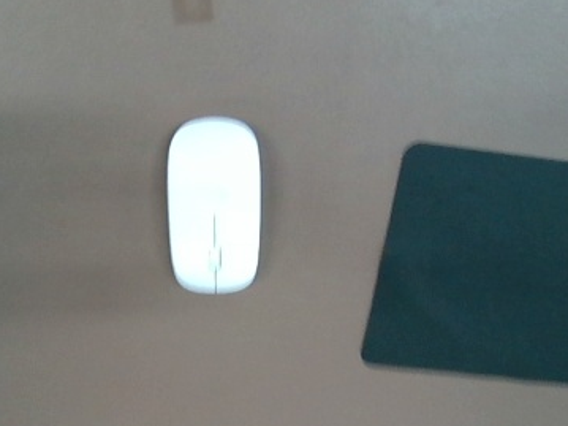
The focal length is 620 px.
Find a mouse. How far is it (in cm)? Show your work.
Location: (215, 203)
Edge pixels: (214, 116), (214, 293)
Apparent size = 293 - 116 = 177 px
Physical size: about 11.6 cm
Depth = focal length * physical size / apparent size = 620 * 11.6 / 177 = 40.6 cm
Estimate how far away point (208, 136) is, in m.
0.382
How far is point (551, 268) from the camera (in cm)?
42.5
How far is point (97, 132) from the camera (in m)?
0.390
